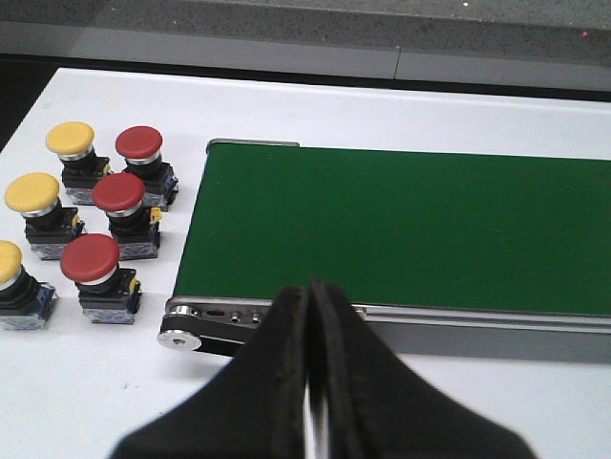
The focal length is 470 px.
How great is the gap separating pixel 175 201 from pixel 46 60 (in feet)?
0.98

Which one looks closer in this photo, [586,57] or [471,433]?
[471,433]

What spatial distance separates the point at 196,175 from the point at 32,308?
188 millimetres

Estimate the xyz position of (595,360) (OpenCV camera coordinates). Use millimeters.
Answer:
(220, 116, 359)

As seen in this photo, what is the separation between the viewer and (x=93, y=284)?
31.4 centimetres

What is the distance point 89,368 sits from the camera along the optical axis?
344 mm

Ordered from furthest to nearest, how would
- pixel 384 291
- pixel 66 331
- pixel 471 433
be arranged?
pixel 66 331
pixel 384 291
pixel 471 433

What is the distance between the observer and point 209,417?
63 millimetres

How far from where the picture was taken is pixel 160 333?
29.3cm

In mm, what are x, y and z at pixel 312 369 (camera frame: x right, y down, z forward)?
(1, 36, 106)

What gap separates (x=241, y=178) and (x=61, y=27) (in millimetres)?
338

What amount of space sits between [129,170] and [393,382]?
1.243ft

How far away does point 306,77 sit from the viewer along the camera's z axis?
0.58 metres

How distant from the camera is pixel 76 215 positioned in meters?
0.39

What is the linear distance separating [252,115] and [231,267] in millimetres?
256

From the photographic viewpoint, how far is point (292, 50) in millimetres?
545

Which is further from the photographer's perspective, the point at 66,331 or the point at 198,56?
the point at 198,56

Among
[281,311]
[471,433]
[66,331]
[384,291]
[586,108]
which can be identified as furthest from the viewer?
[586,108]

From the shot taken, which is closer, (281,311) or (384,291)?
(281,311)

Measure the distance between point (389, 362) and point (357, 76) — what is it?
0.53 metres

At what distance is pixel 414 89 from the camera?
57.8cm

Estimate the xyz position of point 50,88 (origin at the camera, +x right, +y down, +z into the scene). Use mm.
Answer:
(-300, -140, 553)

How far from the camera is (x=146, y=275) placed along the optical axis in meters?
0.40
